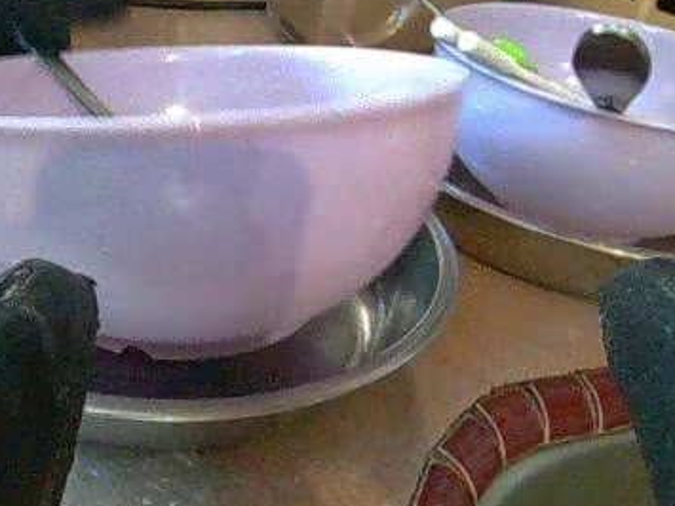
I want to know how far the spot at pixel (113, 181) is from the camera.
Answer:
12.9 cm
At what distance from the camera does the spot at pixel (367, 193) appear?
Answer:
15.0 cm
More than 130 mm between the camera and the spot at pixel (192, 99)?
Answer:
Yep
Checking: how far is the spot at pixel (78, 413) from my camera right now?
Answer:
8.7 cm
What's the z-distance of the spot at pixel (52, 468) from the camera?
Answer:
7.8 cm
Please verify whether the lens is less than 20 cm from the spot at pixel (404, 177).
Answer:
Yep
